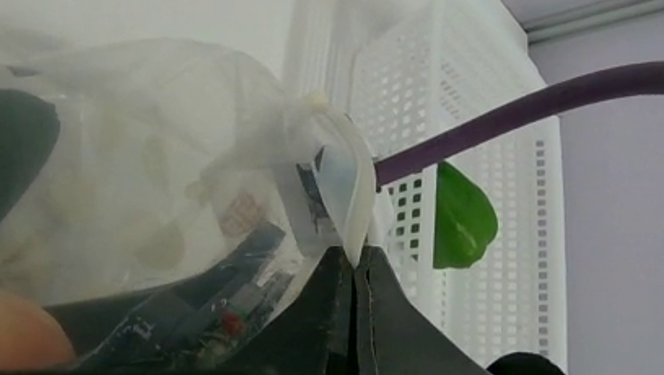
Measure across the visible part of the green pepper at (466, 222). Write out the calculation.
Real size ~ 7.5 cm
Endpoints: (464, 267), (468, 178)
Apparent size = sqrt((468 - 464)**2 + (267 - 178)**2) = 89 px
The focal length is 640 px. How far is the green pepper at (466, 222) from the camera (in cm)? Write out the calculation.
Distance from the camera = focal length * real size / apparent size = 640 * 7.5 / 89 = 53.9 cm
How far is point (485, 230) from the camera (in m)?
0.54
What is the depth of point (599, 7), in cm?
91.4
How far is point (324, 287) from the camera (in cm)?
11.4
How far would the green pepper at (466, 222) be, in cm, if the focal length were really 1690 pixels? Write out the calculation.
Distance from the camera = focal length * real size / apparent size = 1690 * 7.5 / 89 = 142.4 cm
